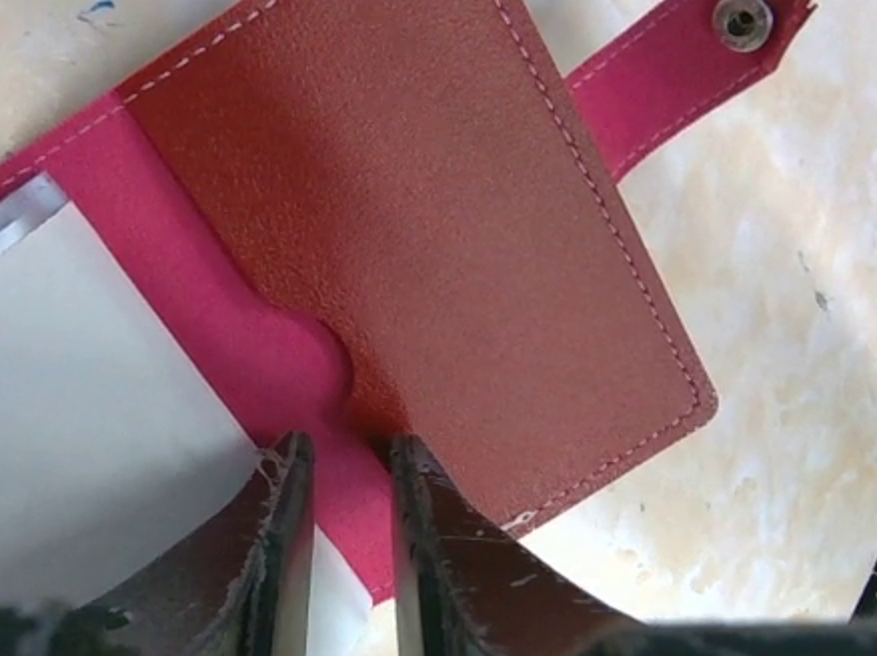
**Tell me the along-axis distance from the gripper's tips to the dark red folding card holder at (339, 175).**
About 25 mm along the axis.

